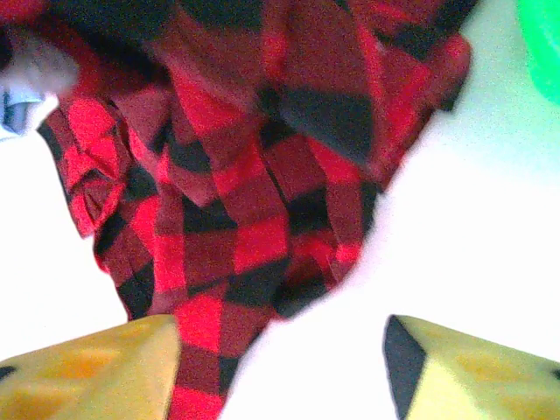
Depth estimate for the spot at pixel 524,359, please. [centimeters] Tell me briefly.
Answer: Looking through the camera, the spot at pixel 524,359 is about 6.8 centimeters away.
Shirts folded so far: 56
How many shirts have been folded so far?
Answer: 56 shirts
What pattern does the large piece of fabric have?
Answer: A checked plaid pattern
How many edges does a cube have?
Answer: Twelve edges
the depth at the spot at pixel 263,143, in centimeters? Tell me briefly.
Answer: In camera coordinates, the spot at pixel 263,143 has a depth of 22.9 centimeters.
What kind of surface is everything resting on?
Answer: It is a plain white surface.
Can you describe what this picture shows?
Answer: A crumpled red and black checked cloth lies on a white surface, with yellow and black gripper fingers at the bottom and part of a bright green object at the top right.
